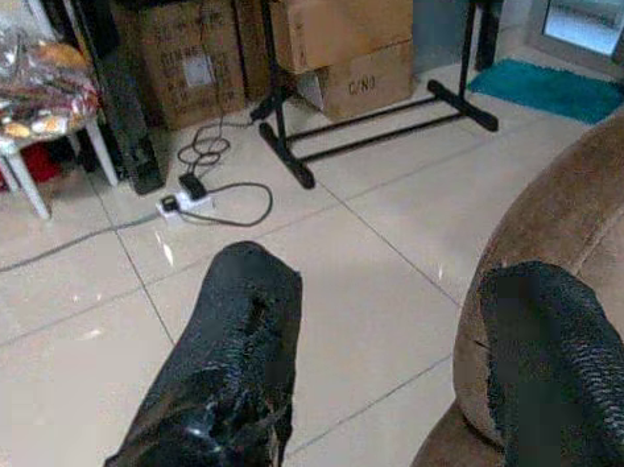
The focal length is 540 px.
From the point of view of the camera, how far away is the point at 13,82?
1260 millimetres

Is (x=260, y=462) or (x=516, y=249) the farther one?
(x=516, y=249)

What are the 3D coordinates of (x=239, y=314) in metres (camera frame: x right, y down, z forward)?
(-0.010, 0.011, 0.074)

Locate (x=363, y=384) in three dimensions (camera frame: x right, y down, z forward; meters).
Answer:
(0.098, 0.284, 1.012)

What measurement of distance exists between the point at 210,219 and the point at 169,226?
103 millimetres

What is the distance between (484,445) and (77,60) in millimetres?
1296

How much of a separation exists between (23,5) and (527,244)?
1.810 meters

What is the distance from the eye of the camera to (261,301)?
0.078 metres

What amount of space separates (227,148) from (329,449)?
100.1 cm

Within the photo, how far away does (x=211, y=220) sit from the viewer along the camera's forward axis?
1409mm

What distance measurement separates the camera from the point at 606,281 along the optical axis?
408 mm

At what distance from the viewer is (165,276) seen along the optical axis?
1274 mm

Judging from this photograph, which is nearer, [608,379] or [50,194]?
[608,379]

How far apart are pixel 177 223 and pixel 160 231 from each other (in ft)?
0.153

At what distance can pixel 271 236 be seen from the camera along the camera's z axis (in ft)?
4.402

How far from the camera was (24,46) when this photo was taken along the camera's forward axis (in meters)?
1.278

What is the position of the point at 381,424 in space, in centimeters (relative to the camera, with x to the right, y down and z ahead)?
(12.5, 33.8, 95.1)

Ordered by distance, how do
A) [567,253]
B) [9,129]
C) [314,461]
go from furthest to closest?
[9,129] > [314,461] > [567,253]

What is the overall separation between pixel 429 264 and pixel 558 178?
79.0 centimetres

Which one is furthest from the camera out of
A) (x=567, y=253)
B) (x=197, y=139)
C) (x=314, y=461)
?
(x=197, y=139)

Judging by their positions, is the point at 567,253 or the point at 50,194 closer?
the point at 567,253

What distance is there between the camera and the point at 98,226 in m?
1.432

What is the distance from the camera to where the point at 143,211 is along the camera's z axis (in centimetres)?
146.2
